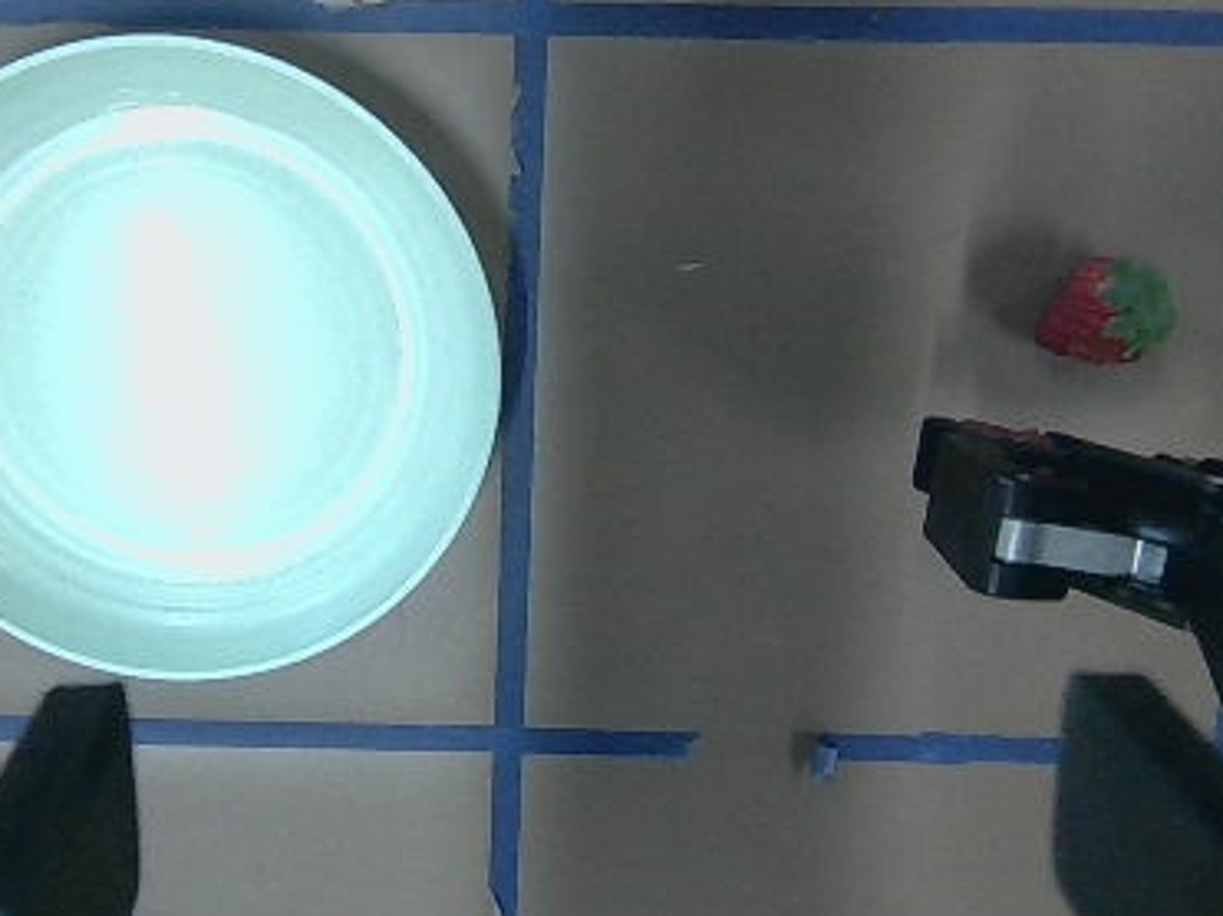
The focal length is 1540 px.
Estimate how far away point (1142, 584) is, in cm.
33.1
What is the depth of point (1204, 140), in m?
0.456
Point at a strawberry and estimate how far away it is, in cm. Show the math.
Location: (1109, 314)
Edge pixels: (1061, 288), (1162, 338)
Size in pixels = √((1162 − 1061)² + (338 − 288)²) = 113 px
Actual size ≈ 3.1 cm
Distance = focal length × actual size ÷ size in pixels = 1540 × 3.1 ÷ 113 = 42.2 cm
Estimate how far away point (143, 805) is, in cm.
52.4
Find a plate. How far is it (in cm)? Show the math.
Location: (166, 331)
Edge pixels: (164, 37), (164, 677)
Size in pixels = 677 − 37 = 640 px
Actual size ≈ 19.5 cm
Distance = focal length × actual size ÷ size in pixels = 1540 × 19.5 ÷ 640 = 46.9 cm
